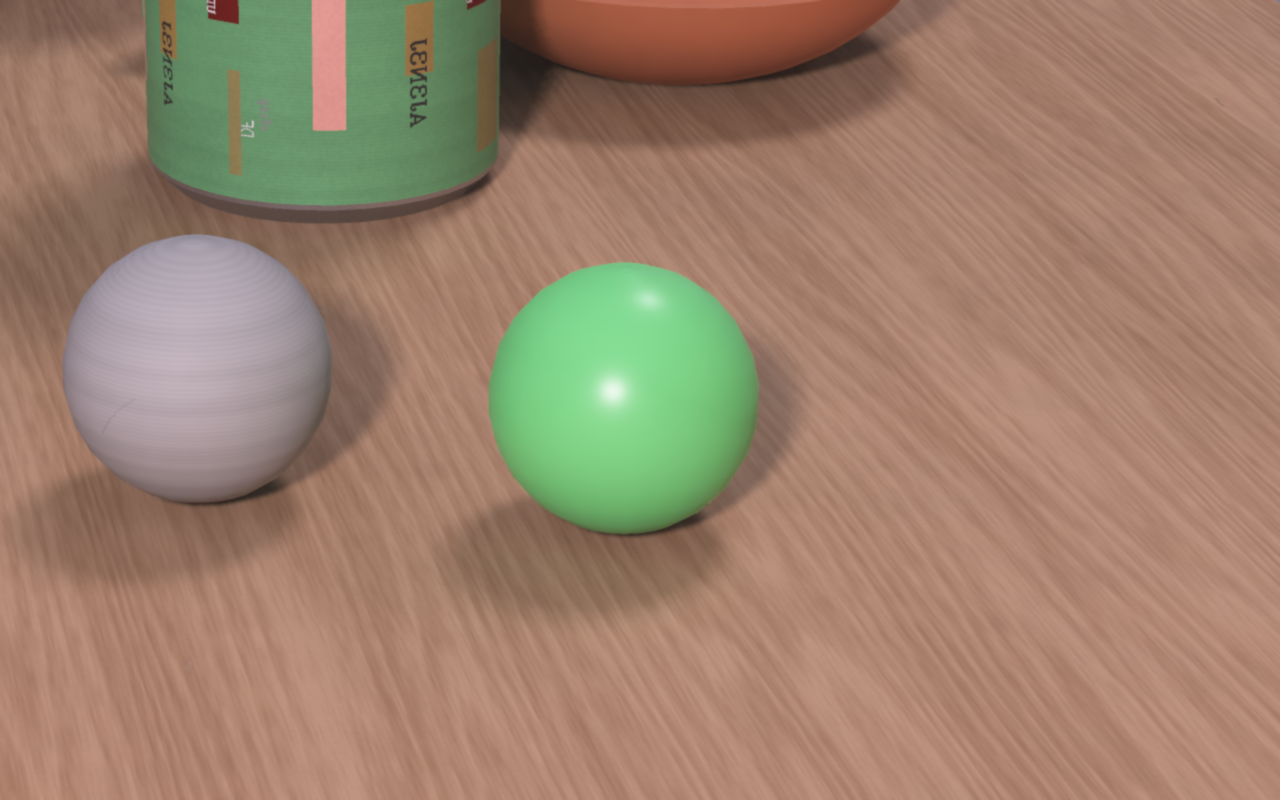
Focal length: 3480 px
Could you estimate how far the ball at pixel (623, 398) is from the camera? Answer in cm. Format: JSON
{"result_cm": 49.2}
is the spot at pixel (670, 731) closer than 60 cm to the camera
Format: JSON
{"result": true}
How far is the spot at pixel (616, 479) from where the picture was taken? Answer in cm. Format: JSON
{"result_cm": 49.6}
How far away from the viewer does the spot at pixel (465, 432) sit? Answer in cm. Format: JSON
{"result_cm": 54.9}
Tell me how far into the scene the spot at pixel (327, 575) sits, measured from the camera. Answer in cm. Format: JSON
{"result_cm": 50.0}
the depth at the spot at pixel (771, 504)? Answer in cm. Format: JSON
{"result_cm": 52.7}
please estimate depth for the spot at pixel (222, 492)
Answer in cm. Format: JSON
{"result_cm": 51.1}
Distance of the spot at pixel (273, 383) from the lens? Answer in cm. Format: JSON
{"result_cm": 50.3}
